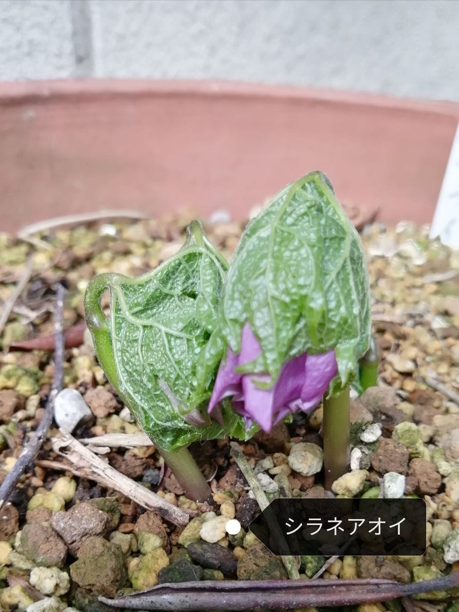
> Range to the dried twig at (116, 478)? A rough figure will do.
21 cm
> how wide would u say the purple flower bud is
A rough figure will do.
2 cm
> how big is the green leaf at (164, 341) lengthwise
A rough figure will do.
5 cm
